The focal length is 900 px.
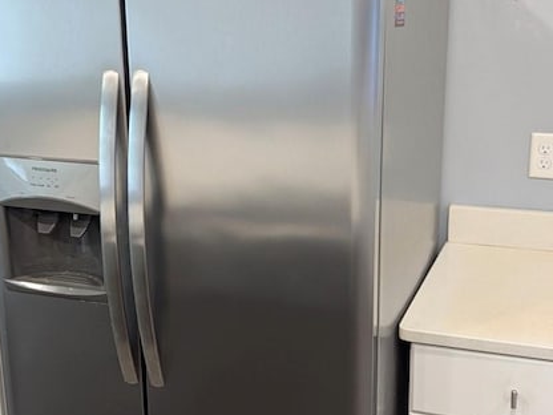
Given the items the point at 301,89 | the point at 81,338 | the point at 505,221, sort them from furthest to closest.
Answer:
the point at 505,221
the point at 81,338
the point at 301,89

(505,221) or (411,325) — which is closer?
(411,325)

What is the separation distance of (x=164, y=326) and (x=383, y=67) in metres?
0.66

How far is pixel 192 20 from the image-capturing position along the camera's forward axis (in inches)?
62.8

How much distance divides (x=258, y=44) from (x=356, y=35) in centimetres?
17

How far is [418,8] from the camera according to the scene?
1.81 meters

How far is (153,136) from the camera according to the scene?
167 centimetres

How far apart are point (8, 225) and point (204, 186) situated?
48 centimetres

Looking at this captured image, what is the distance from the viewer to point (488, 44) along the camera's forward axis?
2.15 meters

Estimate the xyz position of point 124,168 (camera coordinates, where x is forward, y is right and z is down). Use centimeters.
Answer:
(170, -29, -7)

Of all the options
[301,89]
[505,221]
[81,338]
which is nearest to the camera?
[301,89]

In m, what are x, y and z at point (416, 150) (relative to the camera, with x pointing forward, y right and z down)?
(1.91, 0.30, -0.12)

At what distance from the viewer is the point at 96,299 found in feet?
5.97

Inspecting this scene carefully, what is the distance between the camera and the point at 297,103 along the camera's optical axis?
5.14 feet

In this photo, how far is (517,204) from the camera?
2.22 m

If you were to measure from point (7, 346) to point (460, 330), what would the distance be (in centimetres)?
97

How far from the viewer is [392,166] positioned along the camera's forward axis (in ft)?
5.57

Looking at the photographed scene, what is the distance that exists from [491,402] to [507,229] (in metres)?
0.58

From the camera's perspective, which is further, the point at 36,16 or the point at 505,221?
the point at 505,221

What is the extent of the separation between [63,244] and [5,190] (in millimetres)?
160

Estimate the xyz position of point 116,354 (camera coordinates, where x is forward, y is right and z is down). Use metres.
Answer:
(1.84, -0.33, 0.30)

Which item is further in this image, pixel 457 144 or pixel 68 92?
pixel 457 144

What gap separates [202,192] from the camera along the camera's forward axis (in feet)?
5.48
